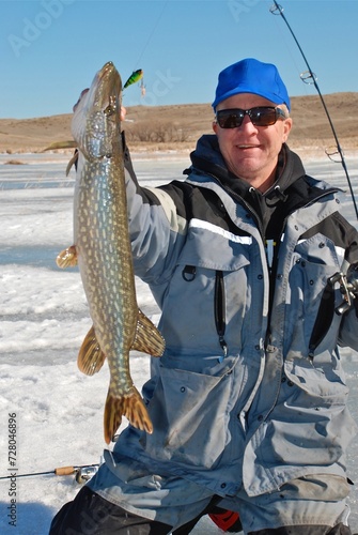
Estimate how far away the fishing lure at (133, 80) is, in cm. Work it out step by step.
Edge pixels: (123, 87), (143, 72)
Physical span ≈ 8.7 cm
Apparent span = √((143 - 123)² + (87 - 72)²) = 25 px
Focal length ≈ 670 px
Depth = focal length × physical span / apparent span = 670 × 8.7 / 25 = 233.2 cm
